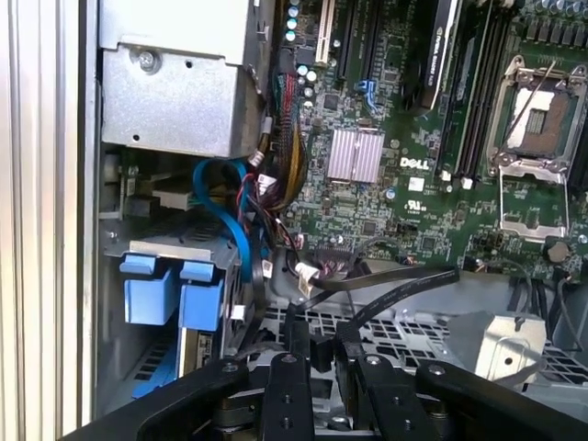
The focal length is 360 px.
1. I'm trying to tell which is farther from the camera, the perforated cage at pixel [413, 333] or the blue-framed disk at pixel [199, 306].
the perforated cage
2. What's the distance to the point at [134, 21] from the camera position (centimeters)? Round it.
16 cm
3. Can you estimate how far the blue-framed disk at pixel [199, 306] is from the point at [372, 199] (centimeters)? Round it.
19 cm
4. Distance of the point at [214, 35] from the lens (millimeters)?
164 mm
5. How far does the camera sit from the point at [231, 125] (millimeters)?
174 mm
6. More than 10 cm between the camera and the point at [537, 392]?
yes
